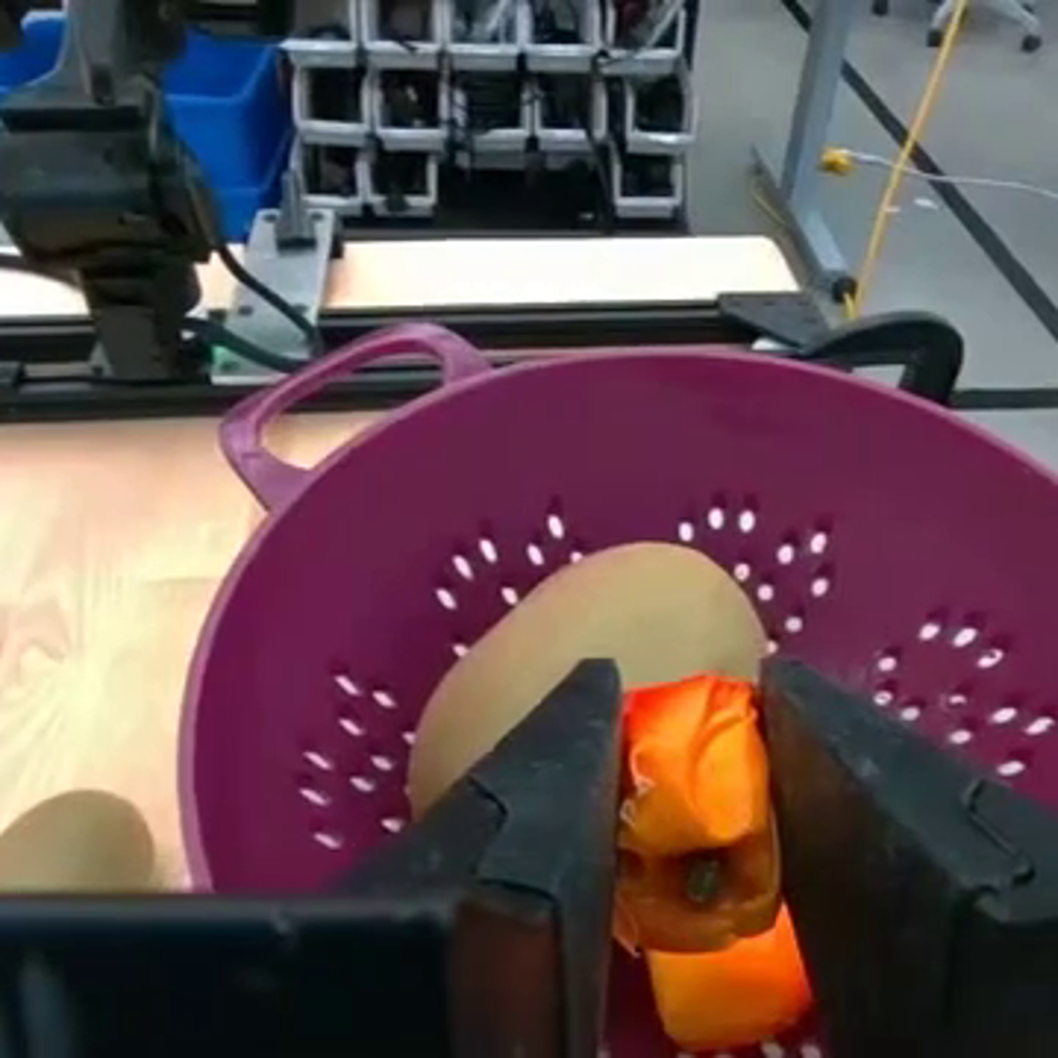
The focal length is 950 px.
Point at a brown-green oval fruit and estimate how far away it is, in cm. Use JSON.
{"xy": [603, 636], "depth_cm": 15.8}
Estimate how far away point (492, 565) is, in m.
0.189
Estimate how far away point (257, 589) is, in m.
0.144
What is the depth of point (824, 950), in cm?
8.2
